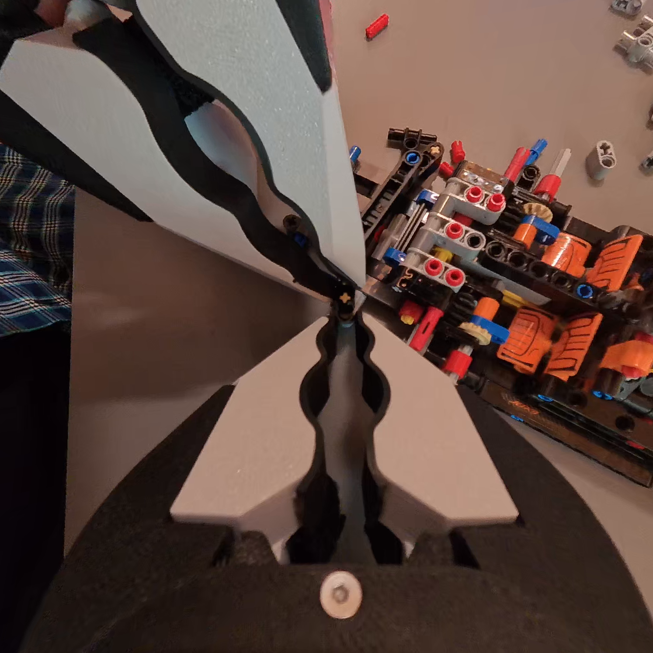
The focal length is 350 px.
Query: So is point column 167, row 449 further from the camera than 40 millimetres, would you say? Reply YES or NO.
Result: YES
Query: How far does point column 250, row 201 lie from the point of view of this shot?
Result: 115 millimetres
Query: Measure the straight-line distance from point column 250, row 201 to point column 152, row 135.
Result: 30 millimetres
